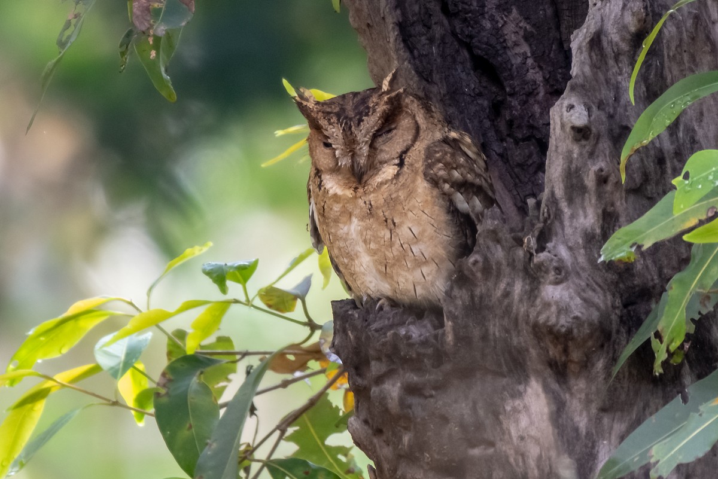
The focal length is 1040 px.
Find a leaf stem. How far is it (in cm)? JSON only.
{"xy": [97, 396], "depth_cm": 82.6}
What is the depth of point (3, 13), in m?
1.196
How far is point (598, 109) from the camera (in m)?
0.666
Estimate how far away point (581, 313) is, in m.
0.624
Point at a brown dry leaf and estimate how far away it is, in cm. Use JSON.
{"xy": [295, 359], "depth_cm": 90.3}
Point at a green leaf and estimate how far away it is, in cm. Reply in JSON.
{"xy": [58, 333], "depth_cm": 85.2}
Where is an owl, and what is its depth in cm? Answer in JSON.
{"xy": [391, 194], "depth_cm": 83.1}
